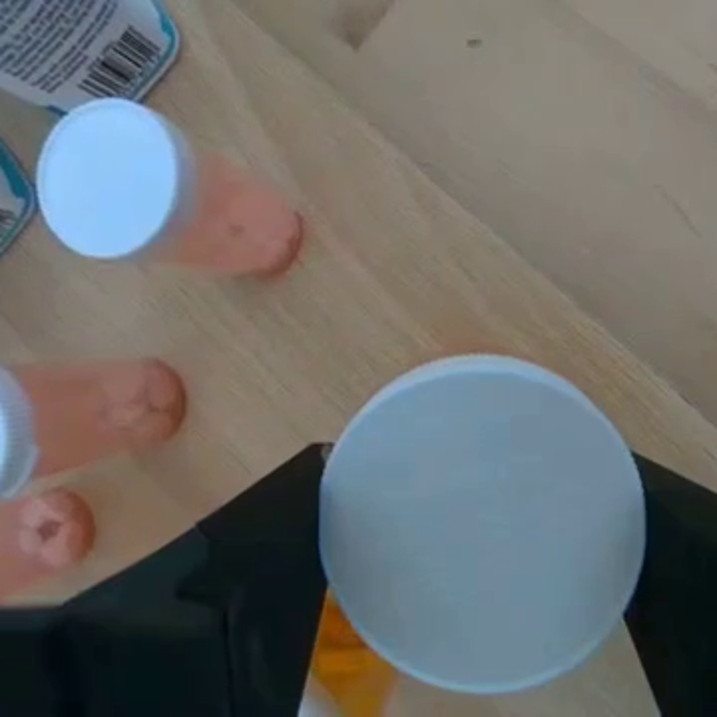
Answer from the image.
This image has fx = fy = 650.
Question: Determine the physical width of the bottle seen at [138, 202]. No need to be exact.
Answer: 2cm or so.

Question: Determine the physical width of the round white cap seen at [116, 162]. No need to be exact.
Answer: 3cm or so.

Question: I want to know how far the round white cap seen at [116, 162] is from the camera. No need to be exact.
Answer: 11cm.

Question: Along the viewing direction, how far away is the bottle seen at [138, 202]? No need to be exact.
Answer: The camera is 11cm from the bottle seen at [138, 202].

